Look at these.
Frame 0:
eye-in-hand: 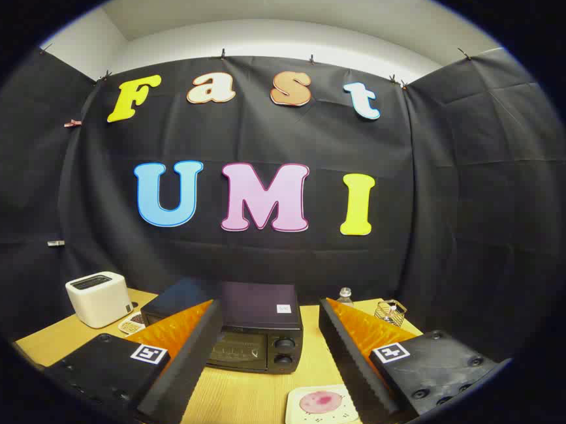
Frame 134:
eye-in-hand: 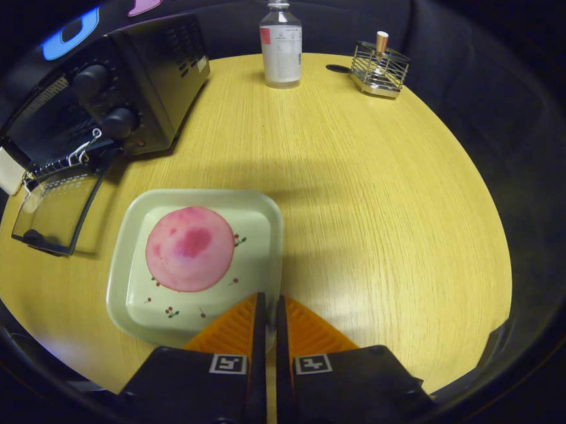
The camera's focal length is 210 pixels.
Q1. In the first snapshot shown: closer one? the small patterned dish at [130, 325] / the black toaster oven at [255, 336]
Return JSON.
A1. {"answer": "black toaster oven"}

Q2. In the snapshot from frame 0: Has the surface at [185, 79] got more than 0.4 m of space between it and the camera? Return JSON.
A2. {"answer": true}

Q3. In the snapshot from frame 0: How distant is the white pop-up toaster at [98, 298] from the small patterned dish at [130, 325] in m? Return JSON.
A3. {"answer_m": 0.132}

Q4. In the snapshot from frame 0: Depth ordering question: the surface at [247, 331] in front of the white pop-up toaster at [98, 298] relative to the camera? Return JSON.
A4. {"answer": true}

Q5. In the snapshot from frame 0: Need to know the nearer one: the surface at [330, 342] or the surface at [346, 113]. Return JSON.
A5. {"answer": "surface at [330, 342]"}

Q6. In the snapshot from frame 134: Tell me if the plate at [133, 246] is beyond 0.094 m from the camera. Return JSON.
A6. {"answer": true}

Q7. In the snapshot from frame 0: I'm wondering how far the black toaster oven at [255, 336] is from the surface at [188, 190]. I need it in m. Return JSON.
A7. {"answer_m": 0.698}

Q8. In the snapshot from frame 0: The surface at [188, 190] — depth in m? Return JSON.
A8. {"answer_m": 0.810}

